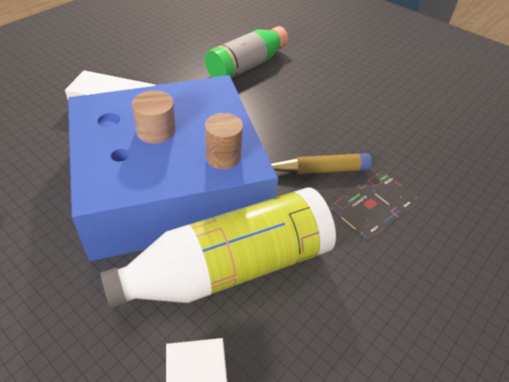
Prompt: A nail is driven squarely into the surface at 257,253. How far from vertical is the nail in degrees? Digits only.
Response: 52

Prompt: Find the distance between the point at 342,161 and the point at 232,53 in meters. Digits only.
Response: 0.213

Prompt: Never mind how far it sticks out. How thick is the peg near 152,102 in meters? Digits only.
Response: 0.038

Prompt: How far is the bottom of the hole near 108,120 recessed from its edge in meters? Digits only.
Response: 0.005

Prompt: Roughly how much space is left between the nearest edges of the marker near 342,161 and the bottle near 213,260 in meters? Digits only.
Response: 0.056

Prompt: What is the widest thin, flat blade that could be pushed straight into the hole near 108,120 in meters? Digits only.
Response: 0.022

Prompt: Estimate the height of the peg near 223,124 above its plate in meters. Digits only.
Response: 0.038

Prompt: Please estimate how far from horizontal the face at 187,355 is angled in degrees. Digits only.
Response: 0

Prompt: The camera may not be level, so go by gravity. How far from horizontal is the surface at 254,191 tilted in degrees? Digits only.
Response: 90

